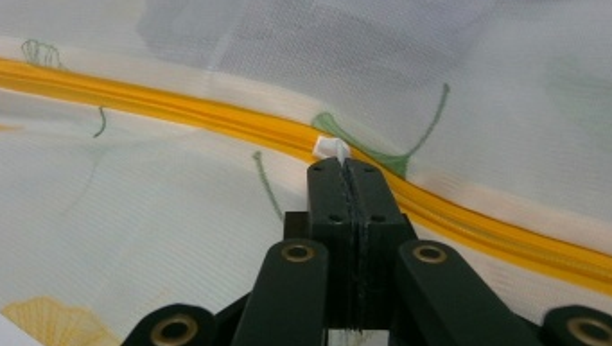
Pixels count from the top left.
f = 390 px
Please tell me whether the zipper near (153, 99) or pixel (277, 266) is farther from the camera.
the zipper near (153, 99)
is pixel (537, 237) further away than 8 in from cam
no
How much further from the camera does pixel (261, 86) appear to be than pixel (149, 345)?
4.7 in
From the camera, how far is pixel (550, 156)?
4.7 in
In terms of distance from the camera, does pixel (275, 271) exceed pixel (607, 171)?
no
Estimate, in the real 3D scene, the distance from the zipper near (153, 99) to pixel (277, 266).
5.6 in
